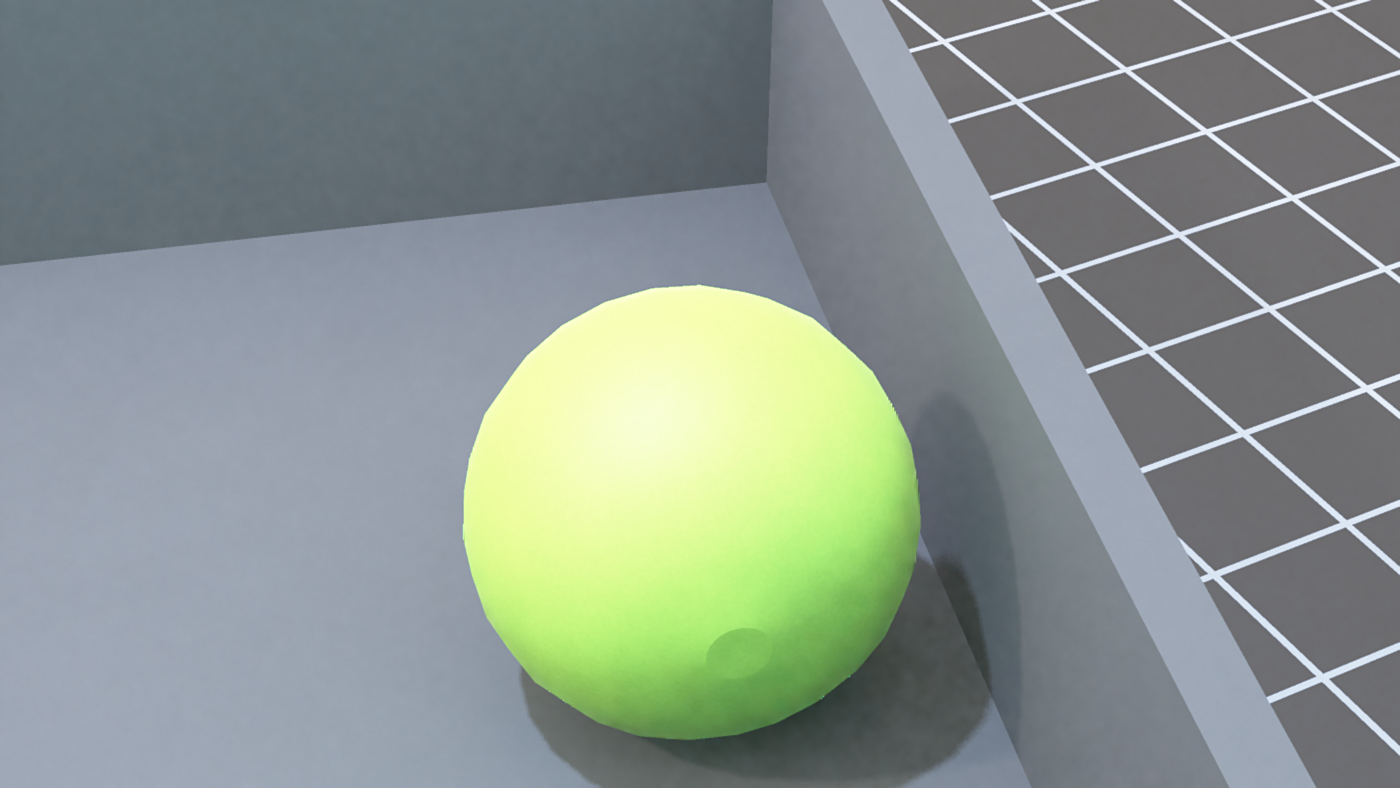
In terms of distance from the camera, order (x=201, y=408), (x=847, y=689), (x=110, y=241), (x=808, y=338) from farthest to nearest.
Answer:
(x=110, y=241) → (x=201, y=408) → (x=847, y=689) → (x=808, y=338)

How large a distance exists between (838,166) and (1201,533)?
0.356ft

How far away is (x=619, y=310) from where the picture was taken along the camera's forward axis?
0.48 meters

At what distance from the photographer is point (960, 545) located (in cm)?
52.4

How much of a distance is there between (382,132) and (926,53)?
0.524 feet

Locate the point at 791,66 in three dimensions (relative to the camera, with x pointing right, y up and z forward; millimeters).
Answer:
(21, 73, 614)

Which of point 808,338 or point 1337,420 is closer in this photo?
point 808,338

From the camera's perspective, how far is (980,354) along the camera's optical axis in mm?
495

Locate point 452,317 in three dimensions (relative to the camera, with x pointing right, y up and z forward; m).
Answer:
(-0.055, 0.017, 0.609)

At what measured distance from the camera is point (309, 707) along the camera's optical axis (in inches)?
20.07

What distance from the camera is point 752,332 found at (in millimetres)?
470

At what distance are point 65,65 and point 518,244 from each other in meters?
0.11

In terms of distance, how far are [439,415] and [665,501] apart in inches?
5.42

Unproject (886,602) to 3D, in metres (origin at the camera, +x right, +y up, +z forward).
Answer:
(0.032, -0.036, 0.477)

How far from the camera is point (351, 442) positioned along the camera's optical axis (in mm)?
573

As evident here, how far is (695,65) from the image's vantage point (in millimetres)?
630

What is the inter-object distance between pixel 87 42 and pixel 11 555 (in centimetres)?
11.9

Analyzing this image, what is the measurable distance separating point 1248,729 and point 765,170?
0.28m

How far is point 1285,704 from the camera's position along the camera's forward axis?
0.52m

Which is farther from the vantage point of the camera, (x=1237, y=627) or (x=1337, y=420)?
(x=1337, y=420)

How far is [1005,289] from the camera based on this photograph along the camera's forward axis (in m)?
0.49

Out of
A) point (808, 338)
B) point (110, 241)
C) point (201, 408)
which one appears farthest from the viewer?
point (110, 241)
